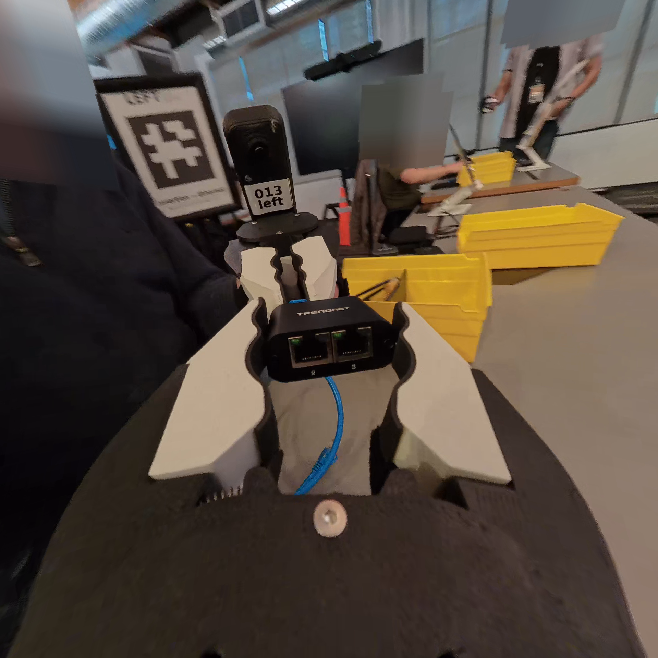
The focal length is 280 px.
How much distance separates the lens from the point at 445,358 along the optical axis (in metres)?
0.094

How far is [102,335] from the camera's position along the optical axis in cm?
33.5

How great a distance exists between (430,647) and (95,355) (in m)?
0.403

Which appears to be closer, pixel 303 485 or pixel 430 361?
pixel 430 361

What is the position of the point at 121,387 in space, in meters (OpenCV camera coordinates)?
(-0.251, 0.071, 0.334)

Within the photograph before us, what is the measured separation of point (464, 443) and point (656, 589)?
10.72 inches

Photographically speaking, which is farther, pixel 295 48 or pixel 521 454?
pixel 295 48

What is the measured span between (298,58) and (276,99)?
0.611 metres

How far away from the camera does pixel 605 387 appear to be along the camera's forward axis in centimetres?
33.6

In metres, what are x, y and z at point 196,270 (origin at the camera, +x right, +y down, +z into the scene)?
(-0.226, -0.100, 0.471)

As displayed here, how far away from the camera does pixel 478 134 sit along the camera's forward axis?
3.984 m

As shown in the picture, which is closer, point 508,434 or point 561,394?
point 508,434

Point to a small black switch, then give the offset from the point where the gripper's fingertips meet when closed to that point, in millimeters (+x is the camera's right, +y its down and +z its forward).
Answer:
(322,317), offset (-3, 10, -35)

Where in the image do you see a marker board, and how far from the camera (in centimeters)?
(167, 149), 68.7 centimeters

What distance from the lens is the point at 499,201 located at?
54.32 inches

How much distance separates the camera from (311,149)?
362.3 cm

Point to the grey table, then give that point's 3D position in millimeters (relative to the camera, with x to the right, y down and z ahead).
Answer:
(552, 356), at (319, 39, 395)

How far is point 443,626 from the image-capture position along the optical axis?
39 mm

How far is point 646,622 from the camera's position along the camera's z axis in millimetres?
178

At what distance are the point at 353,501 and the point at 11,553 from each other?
1.118 ft
